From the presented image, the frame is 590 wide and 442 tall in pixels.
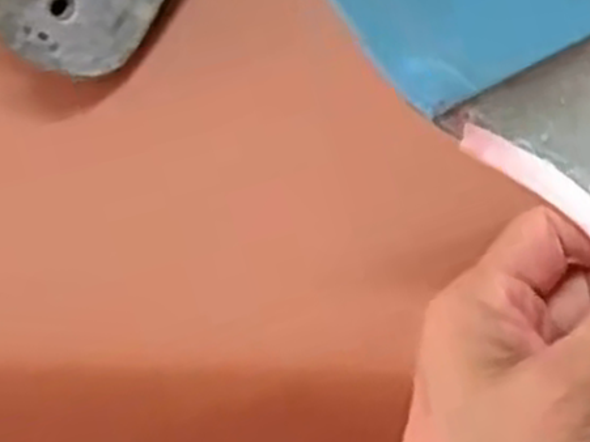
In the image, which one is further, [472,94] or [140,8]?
[140,8]

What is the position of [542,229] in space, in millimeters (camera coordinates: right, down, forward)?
(67, 3, 274)

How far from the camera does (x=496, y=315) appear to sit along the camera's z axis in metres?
0.256

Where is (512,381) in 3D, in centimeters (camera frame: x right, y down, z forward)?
(5.0, 3.8, 23.5)

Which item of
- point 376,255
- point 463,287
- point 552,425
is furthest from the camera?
point 376,255

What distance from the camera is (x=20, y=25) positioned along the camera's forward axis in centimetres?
37.0

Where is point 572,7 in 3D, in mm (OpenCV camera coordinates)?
(75, -59, 271)

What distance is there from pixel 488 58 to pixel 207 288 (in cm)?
15.8

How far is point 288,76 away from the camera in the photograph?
380mm

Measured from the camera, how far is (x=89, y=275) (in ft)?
1.298

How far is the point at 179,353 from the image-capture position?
39.5 centimetres

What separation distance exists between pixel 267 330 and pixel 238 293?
17 millimetres

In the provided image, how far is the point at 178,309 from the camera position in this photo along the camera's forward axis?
39.5 cm

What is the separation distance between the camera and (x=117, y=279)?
1.295 ft

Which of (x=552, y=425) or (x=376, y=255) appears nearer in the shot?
(x=552, y=425)

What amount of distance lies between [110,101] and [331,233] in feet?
0.299

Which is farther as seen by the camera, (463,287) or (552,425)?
(463,287)

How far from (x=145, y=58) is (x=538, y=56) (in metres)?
0.164

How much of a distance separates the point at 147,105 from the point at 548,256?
0.577 ft

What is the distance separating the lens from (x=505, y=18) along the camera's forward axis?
0.273 m

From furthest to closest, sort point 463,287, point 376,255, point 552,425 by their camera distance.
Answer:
1. point 376,255
2. point 463,287
3. point 552,425

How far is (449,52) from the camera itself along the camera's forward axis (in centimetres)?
27.6

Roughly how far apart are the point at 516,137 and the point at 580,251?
0.037 meters
